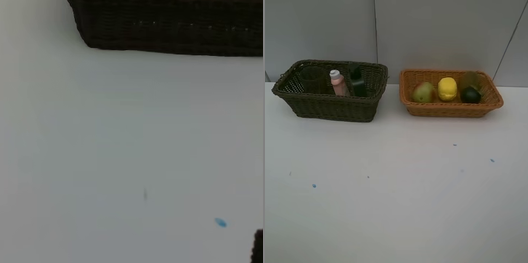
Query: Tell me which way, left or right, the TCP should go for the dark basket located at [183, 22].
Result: Hmm, right.
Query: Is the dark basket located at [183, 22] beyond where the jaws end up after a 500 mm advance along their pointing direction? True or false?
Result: False.
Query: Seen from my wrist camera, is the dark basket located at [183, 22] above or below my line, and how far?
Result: Just 2 mm up.
